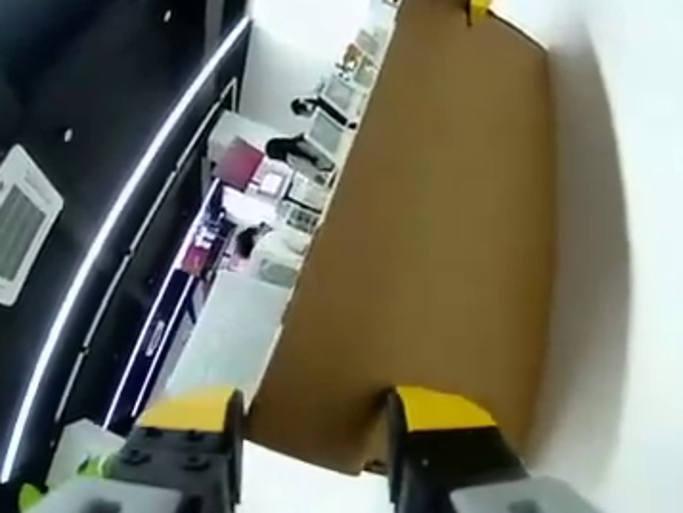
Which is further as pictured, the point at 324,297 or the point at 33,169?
the point at 33,169

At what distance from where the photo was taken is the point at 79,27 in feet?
6.653

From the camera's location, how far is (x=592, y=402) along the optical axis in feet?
0.442

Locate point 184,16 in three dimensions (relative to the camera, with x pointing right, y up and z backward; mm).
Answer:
(-1560, 2409, -3336)

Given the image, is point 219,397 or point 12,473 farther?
point 12,473

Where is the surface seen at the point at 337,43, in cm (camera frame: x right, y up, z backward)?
(-0.9, 293.5, -504.8)

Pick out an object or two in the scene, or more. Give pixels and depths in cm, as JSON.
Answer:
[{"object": "flat brown cardboard lid", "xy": [431, 230], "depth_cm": 16.4}]

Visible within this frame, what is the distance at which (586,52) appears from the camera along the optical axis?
0.208 metres

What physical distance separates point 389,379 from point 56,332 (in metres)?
4.092

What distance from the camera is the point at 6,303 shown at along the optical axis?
7.041 feet

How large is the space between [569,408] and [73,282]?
4.162 meters

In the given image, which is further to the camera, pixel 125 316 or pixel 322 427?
pixel 125 316

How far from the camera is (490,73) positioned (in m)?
0.215

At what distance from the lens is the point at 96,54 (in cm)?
237.6

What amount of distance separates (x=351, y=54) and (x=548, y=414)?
4951mm

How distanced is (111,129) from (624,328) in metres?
3.807

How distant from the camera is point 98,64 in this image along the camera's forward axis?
244.5cm

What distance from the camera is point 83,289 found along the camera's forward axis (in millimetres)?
3744
